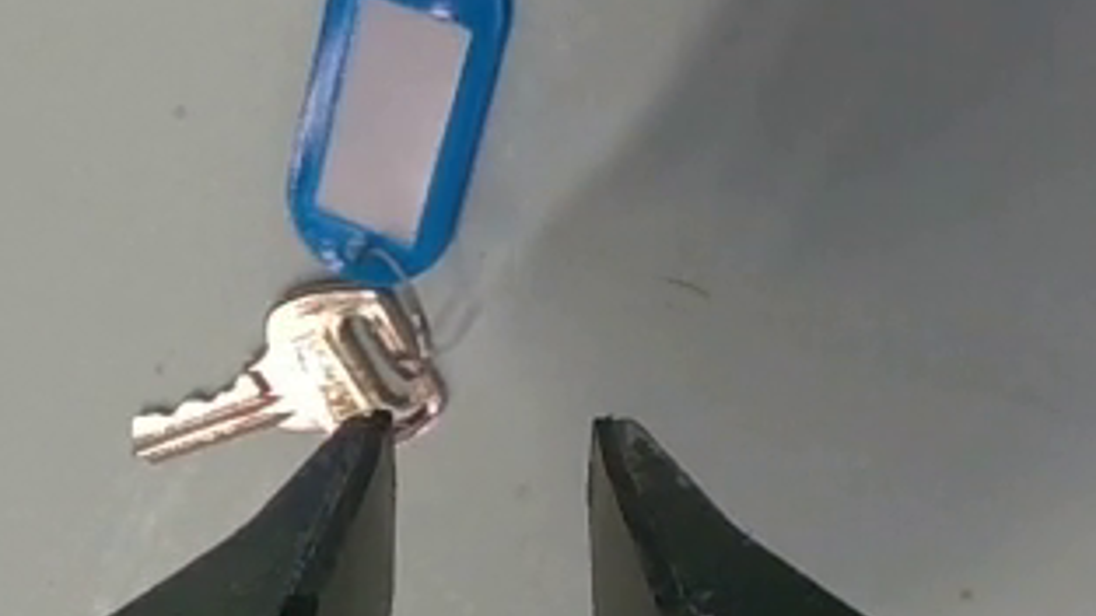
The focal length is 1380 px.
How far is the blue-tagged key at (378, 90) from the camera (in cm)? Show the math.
Real size ≈ 2.2 cm
Endpoints: (313, 76), (484, 114)
Apparent size = √((484 - 313)² + (114 - 76)²) = 175 px
Depth = focal length · real size / apparent size = 1380 · 2.2 / 175 = 17.3 cm
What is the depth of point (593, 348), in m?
0.175
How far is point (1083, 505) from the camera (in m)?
0.162
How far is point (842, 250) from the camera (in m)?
0.159
